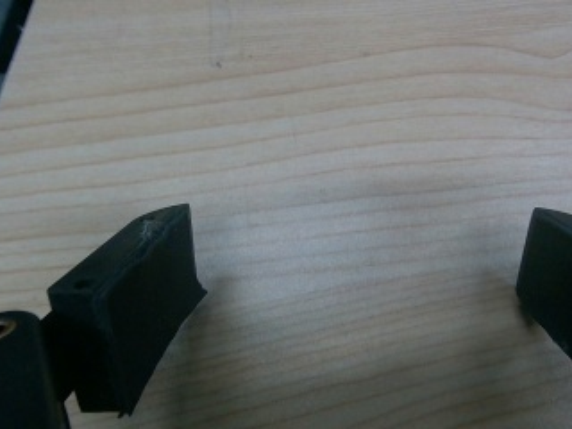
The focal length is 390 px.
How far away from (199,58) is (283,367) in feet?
0.380

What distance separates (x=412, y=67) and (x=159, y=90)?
0.091 m

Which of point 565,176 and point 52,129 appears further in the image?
point 52,129

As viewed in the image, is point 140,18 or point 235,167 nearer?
point 235,167

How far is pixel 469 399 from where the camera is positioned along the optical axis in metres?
0.086

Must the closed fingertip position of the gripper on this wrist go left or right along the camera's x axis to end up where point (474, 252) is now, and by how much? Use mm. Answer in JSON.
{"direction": "right", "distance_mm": 31}

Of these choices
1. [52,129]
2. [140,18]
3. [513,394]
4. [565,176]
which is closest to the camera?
[513,394]

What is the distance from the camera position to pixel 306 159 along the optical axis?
0.123 meters

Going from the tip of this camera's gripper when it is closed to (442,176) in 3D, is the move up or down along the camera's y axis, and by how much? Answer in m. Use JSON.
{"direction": "up", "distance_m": 0.019}

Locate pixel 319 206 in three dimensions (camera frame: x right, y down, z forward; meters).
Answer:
(0.010, -0.002, 0.115)

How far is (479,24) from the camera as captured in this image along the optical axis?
0.141 meters

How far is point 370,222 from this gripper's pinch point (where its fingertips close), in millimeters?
7

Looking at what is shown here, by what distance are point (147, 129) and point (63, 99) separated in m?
0.038

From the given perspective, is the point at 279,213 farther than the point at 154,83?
No

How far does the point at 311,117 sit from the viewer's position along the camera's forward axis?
0.130m

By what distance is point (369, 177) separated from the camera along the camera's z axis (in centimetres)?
11.7

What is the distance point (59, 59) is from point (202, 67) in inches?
2.30

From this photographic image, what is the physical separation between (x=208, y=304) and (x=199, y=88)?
80 millimetres

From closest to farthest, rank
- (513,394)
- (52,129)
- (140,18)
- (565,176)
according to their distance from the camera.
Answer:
(513,394), (565,176), (52,129), (140,18)

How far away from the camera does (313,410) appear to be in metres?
0.090

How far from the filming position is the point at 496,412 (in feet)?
0.275

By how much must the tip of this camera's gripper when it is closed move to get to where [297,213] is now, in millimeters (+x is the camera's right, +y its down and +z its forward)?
(-17, -8, 2)

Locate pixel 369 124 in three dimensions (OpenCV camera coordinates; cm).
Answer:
(2.8, -3.0, 12.6)

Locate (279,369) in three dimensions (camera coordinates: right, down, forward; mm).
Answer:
(-1, 38, 95)

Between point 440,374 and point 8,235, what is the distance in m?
0.129

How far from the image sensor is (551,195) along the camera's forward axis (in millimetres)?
106

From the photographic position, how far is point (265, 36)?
0.152 m
